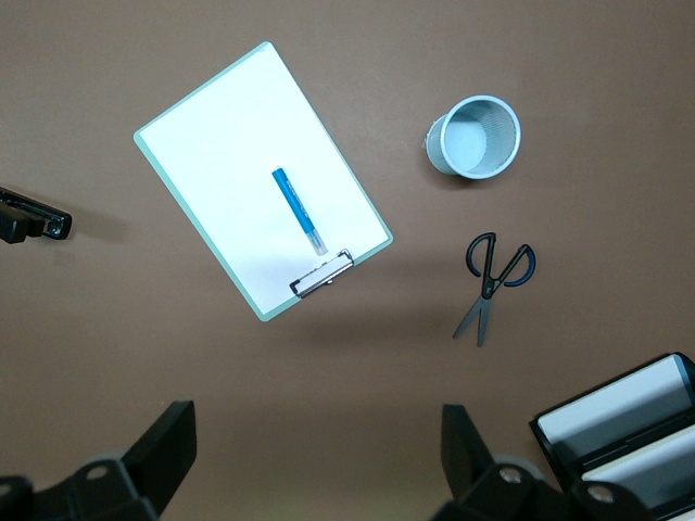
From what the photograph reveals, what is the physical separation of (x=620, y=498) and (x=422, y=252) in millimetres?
497

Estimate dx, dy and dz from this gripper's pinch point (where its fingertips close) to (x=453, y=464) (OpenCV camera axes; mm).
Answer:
(43, 4, -32)

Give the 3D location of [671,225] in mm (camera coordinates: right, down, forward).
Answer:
(445, -51, 576)

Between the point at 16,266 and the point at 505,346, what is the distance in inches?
27.79

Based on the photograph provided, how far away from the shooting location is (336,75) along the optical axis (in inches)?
21.44

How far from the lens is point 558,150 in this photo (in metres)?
0.559

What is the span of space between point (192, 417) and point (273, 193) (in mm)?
447

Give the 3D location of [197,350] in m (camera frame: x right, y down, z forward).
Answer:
(-0.222, 0.128, 0.609)

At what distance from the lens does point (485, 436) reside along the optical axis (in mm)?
631

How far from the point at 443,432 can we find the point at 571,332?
0.542m

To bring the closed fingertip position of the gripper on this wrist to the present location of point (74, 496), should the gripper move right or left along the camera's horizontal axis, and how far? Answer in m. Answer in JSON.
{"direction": "left", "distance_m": 0.054}

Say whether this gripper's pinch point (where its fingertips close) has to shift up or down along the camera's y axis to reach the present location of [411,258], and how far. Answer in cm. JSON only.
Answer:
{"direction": "up", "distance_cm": 6.5}

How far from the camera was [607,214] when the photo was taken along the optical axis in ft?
1.882

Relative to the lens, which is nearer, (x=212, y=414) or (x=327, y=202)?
(x=327, y=202)

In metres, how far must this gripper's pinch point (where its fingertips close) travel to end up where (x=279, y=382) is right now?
0.478

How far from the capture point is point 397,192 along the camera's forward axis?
57.0 centimetres

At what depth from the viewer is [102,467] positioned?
0.358ft

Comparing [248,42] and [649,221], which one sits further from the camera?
[649,221]

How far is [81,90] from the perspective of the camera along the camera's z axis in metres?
0.548

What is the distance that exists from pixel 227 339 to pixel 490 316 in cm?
37.9

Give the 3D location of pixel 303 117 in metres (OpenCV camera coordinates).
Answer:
(-0.061, -0.191, 0.553)

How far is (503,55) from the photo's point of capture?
53.9cm

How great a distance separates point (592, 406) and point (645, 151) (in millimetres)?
364

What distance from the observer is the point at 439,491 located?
64.7 cm
